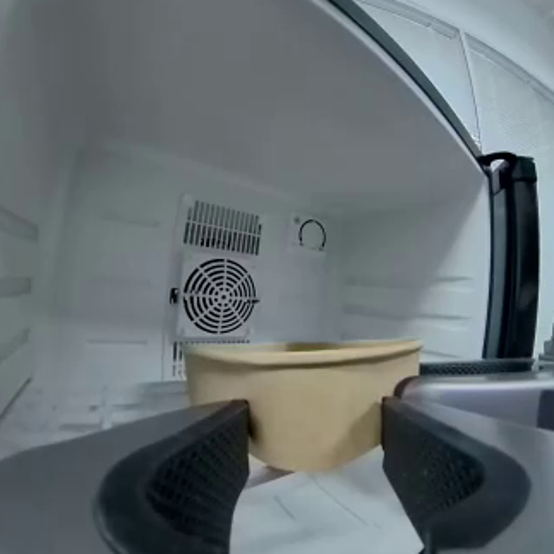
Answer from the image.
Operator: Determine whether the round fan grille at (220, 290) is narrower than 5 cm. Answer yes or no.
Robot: No
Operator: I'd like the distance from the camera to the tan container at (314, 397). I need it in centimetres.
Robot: Approximately 8.5 cm
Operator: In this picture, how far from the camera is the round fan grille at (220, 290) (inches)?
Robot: Approximately 10.4 in
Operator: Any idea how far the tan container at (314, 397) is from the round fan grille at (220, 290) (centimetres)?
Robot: Approximately 20.5 cm
